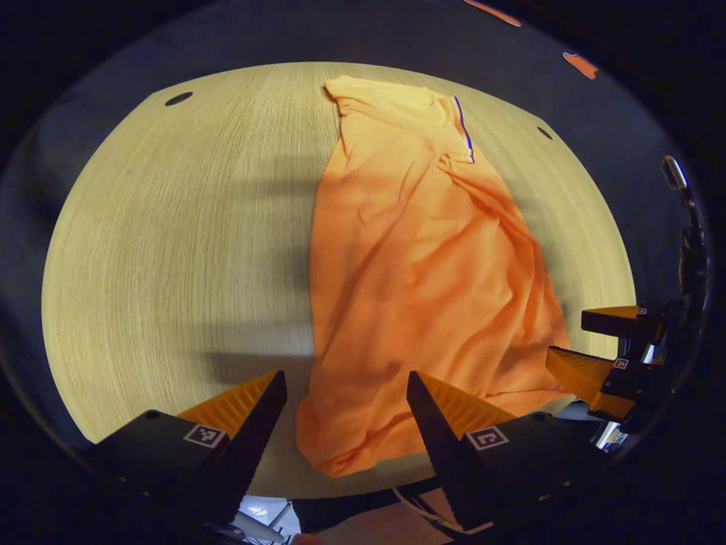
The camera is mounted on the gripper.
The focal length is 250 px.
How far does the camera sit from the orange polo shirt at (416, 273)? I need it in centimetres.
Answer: 18.4
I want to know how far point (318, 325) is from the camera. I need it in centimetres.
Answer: 16.0
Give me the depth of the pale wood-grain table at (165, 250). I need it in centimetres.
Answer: 15.1
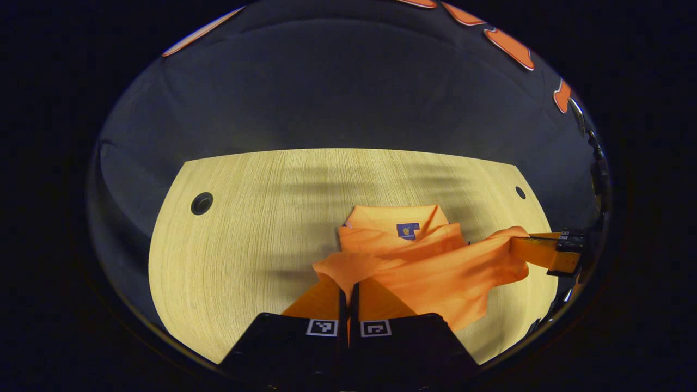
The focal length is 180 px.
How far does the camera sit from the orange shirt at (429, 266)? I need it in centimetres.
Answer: 18.9
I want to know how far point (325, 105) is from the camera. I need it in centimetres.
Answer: 23.9
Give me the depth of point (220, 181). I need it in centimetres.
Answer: 28.3
